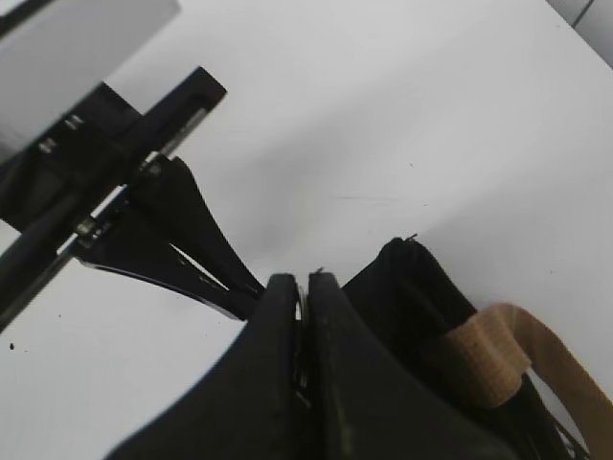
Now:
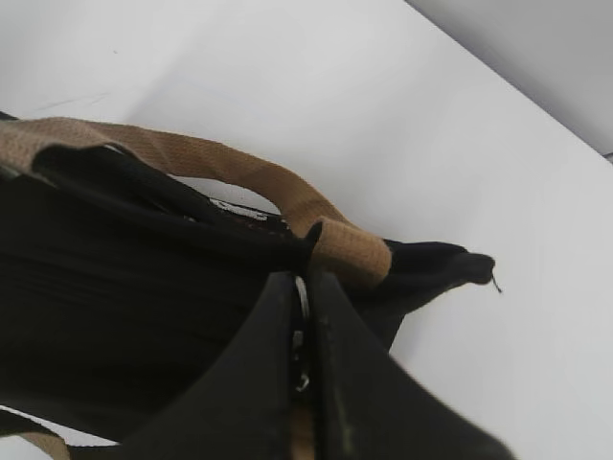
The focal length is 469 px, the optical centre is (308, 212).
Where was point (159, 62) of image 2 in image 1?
[471, 201]
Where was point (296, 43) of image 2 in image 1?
out of view
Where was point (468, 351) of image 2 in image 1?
out of view
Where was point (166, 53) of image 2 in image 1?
[480, 193]
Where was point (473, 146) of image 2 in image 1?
out of view
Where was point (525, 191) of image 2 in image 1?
out of view
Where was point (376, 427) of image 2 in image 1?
on the gripper
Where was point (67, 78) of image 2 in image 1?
[379, 196]
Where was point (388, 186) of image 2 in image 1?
out of view
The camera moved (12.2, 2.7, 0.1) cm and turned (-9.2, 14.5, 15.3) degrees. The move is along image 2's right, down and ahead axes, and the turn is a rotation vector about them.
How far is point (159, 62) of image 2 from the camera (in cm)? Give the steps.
In image 1: (471, 201)
Lens distortion: small
Without the rotation = (471, 201) rotated by (9.2, -14.5, -15.3) degrees = (331, 101)
Shift in x = 331 - 159 = 172 px
Pixels from centre = 331 - 308 = 23 px
Depth = (focal length * move right - pixels from centre * move ahead) / shift = (469 * 12.2 - 23 * 0.1) / 172 = (5721.8 - 2.3) / 172 = 5719.5 / 172 = 33.3 cm
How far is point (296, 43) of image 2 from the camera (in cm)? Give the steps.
In image 1: out of view, so can't triangulate
Depth: about 34.7 cm
